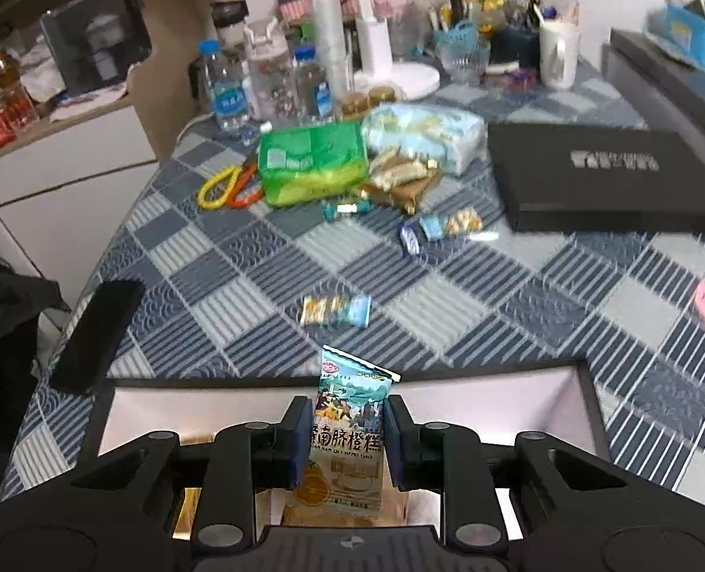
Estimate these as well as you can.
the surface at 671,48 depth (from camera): 65.2 centimeters
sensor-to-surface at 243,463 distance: 7.6 centimeters
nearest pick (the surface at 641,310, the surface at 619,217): the surface at 641,310
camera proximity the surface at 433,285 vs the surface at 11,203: the surface at 433,285
